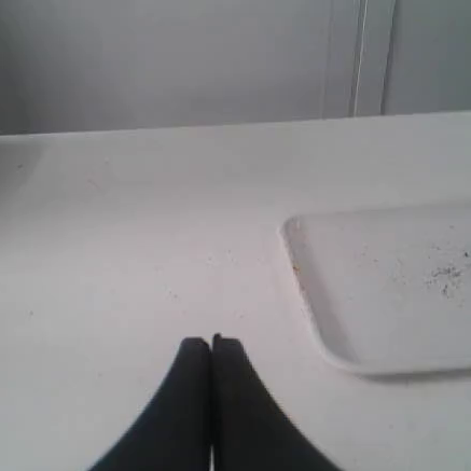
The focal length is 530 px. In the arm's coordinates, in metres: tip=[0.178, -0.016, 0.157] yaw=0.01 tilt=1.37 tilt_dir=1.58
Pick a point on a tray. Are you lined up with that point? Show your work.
Tray: pixel (368, 323)
Spot straight below the gripper: below the picture
Gap right in the picture ≈ 0.112 m
Gap up in the picture ≈ 0.200 m
Picture right, in the arm's axes = (cos(yaw), sin(yaw)) = (cos(0.01), sin(0.01)) = (1.000, 0.010)
Picture up, in the arm's axes = (-sin(yaw), cos(yaw)) = (-0.010, 1.000)
Move = gap right × picture right + gap up × picture up = 0.112 × (1.000, 0.010) + 0.200 × (-0.010, 1.000) = (0.110, 0.201) m
New position = tip + move = (0.178, -0.016) + (0.110, 0.201) = (0.288, 0.185) m
Length of the move = √(0.110² + 0.201²) = 0.229 m
Lined up (within 0.02 m)? 0.229 ≥ 0.02, so no
